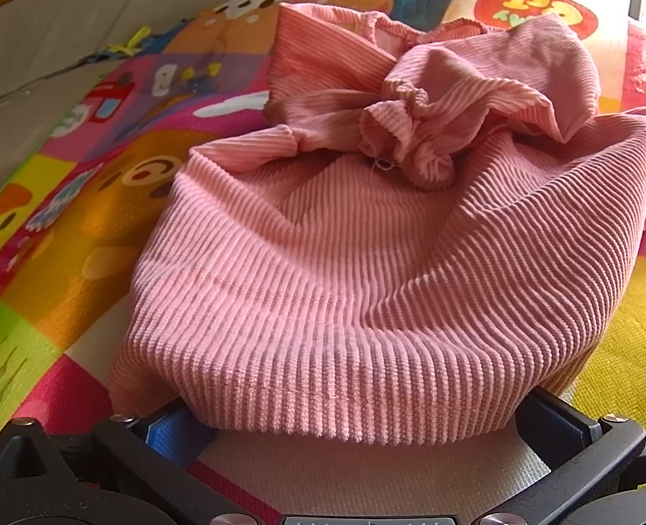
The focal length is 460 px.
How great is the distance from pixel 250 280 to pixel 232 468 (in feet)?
0.23

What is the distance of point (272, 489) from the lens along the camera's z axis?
0.14 m

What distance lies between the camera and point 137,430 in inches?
3.80

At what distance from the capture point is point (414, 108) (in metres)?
0.24

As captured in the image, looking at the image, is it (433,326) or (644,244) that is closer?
(433,326)

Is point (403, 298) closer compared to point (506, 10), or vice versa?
point (403, 298)

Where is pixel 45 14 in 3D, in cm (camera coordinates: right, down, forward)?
(-84.2, -73.6, 103.3)

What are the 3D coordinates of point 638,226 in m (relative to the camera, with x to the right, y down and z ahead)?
(0.131, -0.017, 0.159)

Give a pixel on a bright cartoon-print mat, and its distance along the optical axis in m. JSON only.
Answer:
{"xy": [36, 219], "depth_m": 0.458}

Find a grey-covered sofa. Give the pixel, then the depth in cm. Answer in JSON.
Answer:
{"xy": [59, 29], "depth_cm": 105.5}

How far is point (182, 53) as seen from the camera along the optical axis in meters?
0.57

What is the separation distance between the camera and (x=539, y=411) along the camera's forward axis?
4.25 inches

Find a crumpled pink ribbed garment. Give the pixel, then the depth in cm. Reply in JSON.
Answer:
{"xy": [379, 256], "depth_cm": 19.5}

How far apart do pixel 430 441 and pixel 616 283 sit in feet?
0.29

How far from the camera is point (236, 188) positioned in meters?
0.24

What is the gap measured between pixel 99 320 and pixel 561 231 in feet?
0.66

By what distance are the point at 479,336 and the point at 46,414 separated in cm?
17.1

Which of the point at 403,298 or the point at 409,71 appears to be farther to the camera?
the point at 409,71

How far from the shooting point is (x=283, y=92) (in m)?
0.31

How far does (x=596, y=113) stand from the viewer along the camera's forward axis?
241 millimetres
